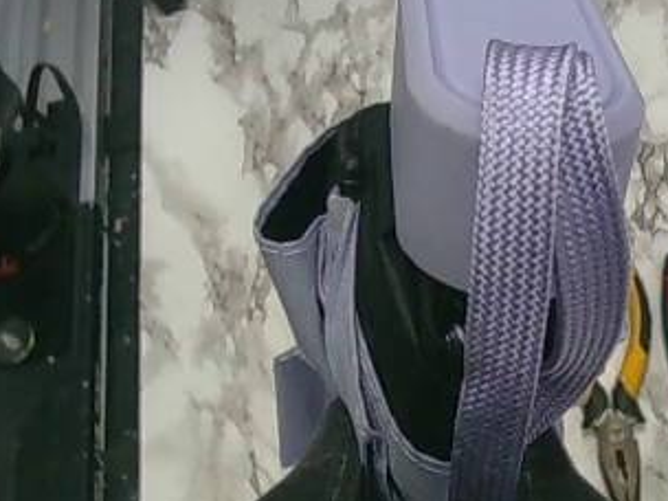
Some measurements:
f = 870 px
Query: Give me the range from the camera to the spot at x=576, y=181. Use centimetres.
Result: Looks like 8.7 cm.
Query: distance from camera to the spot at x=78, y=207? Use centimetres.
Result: Roughly 61.8 cm.
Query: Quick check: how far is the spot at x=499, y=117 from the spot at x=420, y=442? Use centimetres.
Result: Estimated: 4.2 cm.
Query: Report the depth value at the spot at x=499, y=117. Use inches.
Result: Maybe 3.4 in.
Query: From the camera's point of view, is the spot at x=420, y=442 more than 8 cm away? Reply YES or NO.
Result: YES
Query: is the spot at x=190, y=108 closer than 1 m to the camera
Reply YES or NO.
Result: YES
